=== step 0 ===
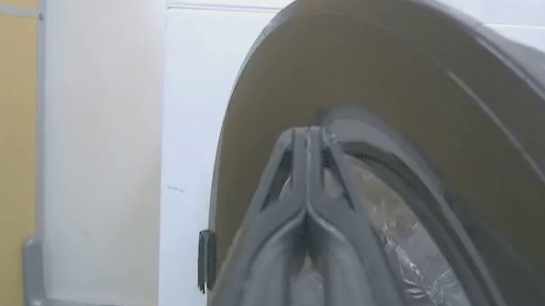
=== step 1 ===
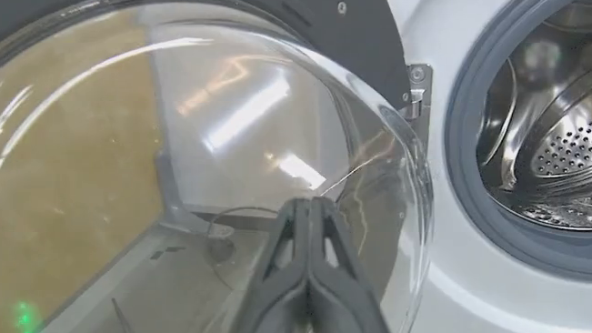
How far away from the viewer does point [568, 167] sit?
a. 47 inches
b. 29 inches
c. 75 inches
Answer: b
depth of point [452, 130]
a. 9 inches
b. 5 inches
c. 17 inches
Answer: c
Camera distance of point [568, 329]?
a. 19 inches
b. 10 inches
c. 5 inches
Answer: a
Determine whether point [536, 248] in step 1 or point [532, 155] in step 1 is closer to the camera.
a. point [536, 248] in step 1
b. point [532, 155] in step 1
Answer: a
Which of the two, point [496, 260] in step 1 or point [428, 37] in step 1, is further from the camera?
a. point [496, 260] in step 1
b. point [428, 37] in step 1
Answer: a
